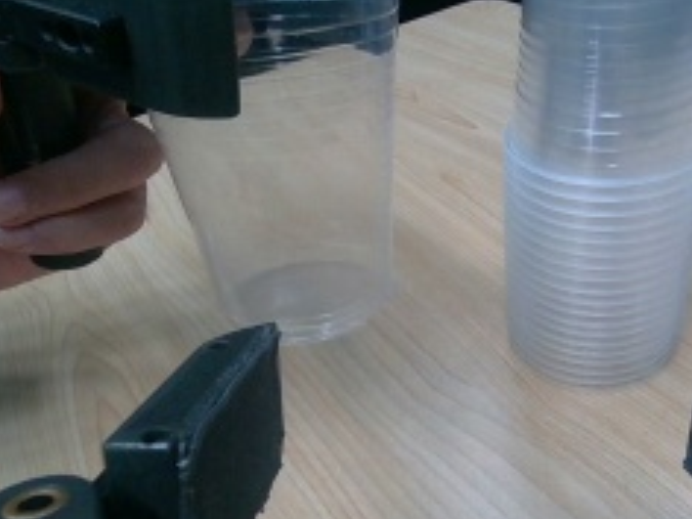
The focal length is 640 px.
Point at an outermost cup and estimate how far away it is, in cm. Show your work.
Position in the image: (280, 171)
Edges: (168, 163), (390, 166)
Size in the image = √((390 − 168)² + (166 − 163)²) = 222 px
Physical size ≈ 5.6 cm
Distance from the camera = focal length × physical size / size in the image = 640 × 5.6 / 222 = 16.1 cm
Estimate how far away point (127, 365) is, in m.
0.29
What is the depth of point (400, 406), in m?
0.26
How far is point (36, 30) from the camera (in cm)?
11.7
